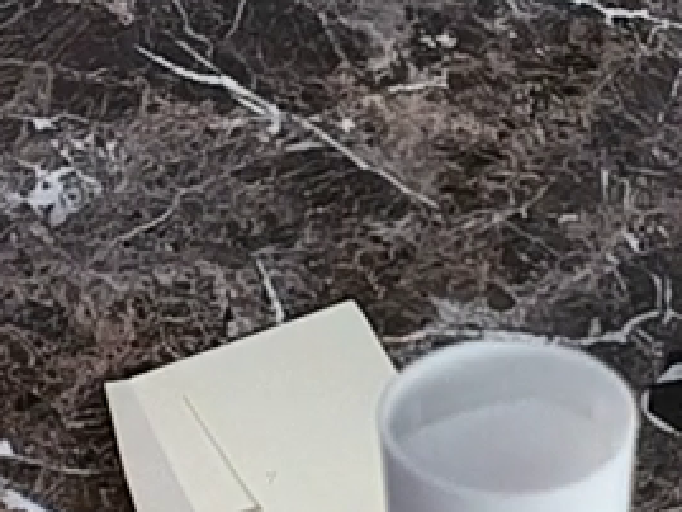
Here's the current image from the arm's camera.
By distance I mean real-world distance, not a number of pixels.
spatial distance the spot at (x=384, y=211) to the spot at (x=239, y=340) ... 4 inches.
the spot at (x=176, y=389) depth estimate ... 13 inches.
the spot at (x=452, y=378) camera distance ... 3 inches.
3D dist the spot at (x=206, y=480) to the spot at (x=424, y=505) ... 11 inches.
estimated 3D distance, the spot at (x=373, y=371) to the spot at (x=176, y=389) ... 3 inches.
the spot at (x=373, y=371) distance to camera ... 15 inches.
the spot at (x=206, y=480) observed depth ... 13 inches.
